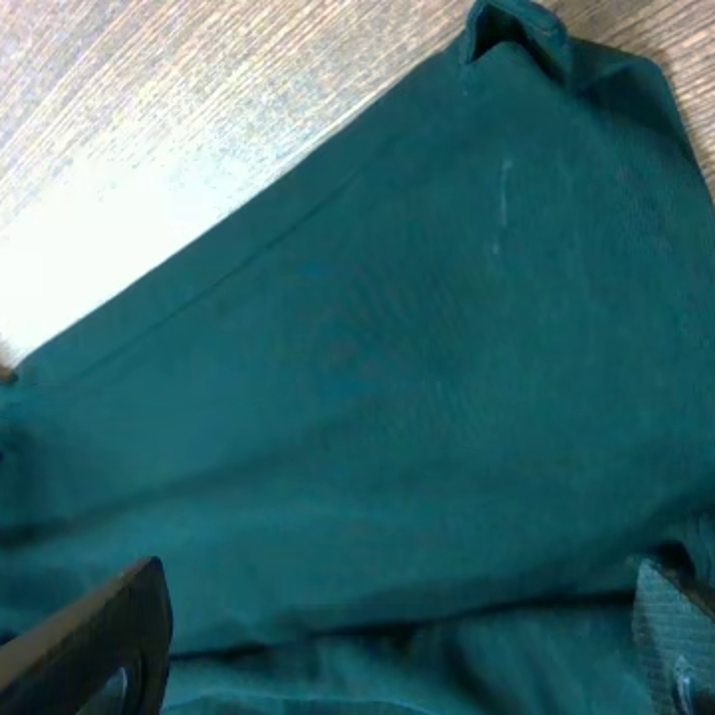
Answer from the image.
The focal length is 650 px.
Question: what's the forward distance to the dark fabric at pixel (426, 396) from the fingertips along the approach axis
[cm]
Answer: approx. 14.1 centimetres

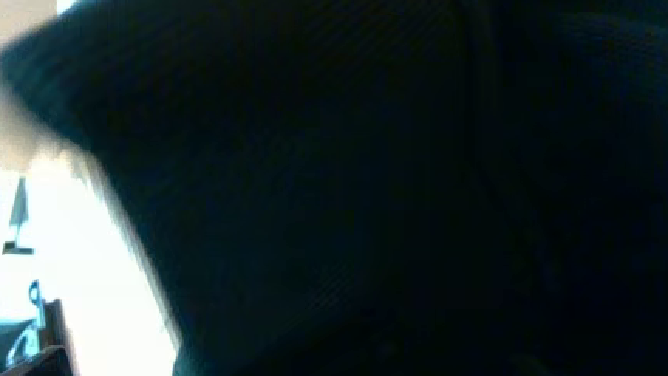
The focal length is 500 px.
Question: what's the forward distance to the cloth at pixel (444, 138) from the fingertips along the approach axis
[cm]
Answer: approx. 0.8 centimetres

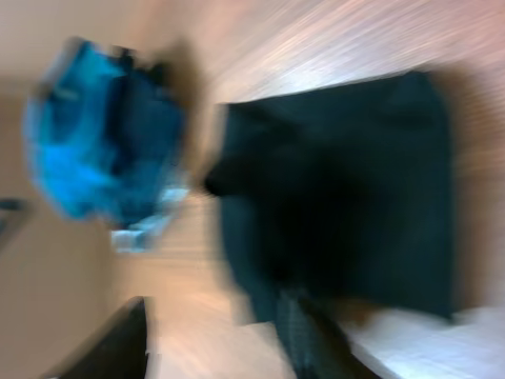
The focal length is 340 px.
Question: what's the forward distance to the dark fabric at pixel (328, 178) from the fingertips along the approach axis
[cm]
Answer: approx. 16.5 centimetres

